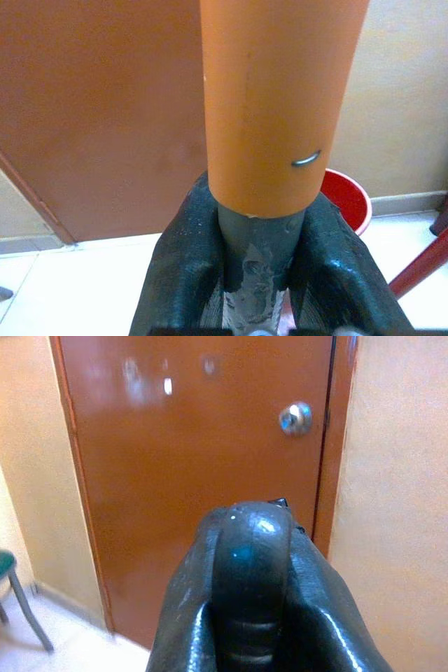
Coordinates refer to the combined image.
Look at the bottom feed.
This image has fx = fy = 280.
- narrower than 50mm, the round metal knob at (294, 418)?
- no
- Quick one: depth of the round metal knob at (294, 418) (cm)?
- about 56.2cm
